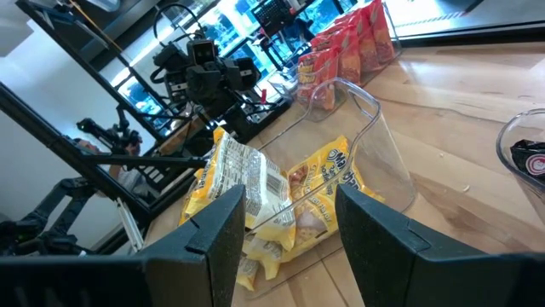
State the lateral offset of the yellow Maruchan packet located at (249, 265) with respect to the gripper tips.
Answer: 3.3 cm left
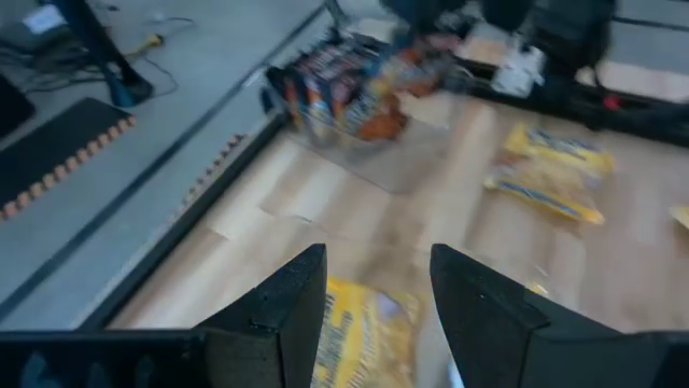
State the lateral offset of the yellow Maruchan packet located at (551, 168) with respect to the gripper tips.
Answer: 24.2 cm right
